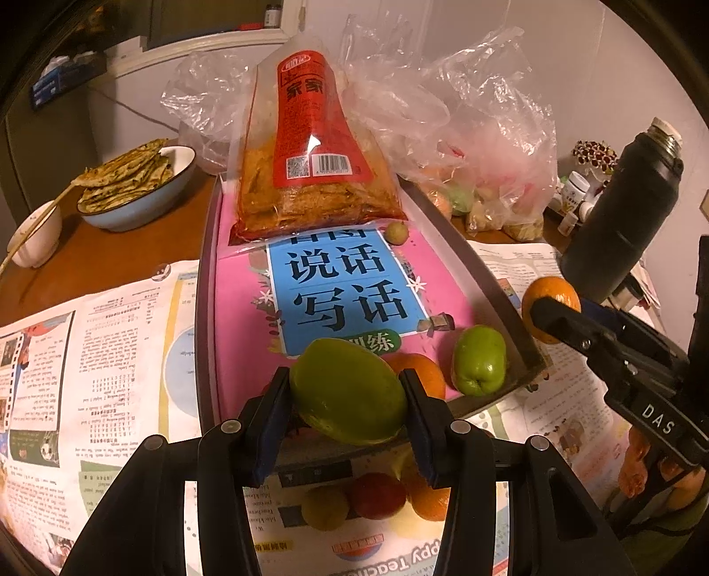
From where the picture was taken, the tray @ [495, 287] is about 8.2 inches away.
From where the picture was taken, the green mango @ [349, 392] is about 3.7 inches away.
From where the picture was taken, point [128, 383] is about 5.8 inches away.
From where the picture was taken, point [411, 511] is about 5.1 inches away.
From where the picture was taken, point [339, 95] is about 8.9 inches away.
From where the picture was taken, point [306, 387] is about 3.8 inches away.
The segment joining the tray @ [495, 287] and the green mango @ [349, 392] has a length of 6.9 inches.
From the viewpoint, point [146, 217] is farther than point [374, 442] by approximately 6.0 inches.
